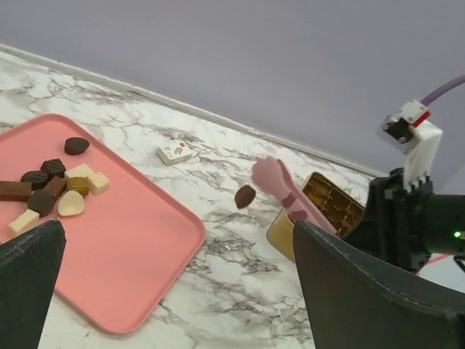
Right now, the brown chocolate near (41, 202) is 36.3cm from the gripper tips.
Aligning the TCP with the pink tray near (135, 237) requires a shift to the left.
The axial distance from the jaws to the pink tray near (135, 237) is 19.1cm.
